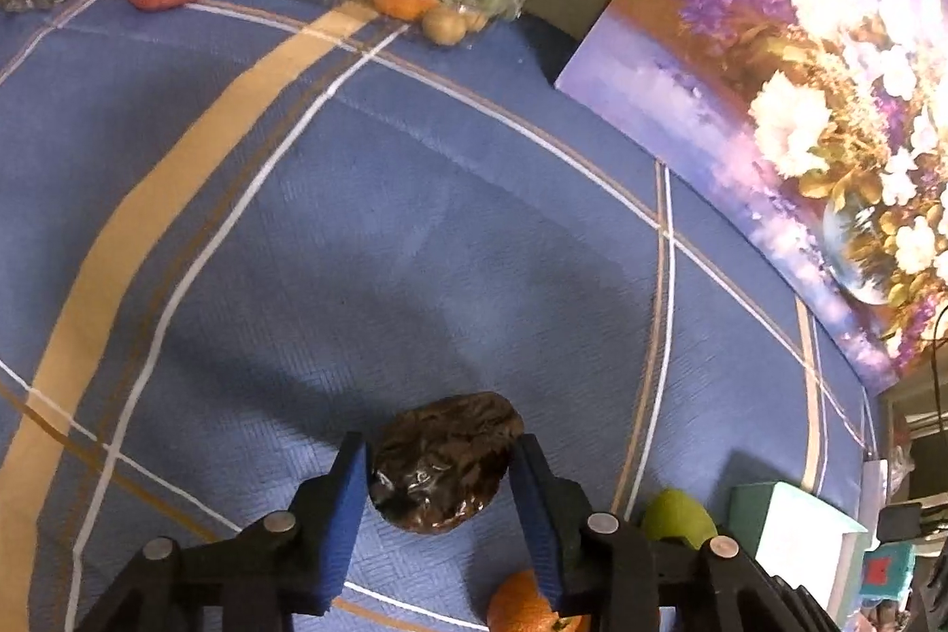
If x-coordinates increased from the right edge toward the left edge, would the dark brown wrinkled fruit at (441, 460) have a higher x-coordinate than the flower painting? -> Yes.
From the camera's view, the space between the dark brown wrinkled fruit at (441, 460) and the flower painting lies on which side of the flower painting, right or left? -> Left.
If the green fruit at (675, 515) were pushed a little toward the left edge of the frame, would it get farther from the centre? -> No.
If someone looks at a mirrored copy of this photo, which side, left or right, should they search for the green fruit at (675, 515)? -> Left.
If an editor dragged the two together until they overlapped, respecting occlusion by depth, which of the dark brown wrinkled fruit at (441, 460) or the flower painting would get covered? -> The flower painting.
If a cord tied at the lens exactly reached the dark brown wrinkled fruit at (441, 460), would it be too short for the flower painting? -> Yes.
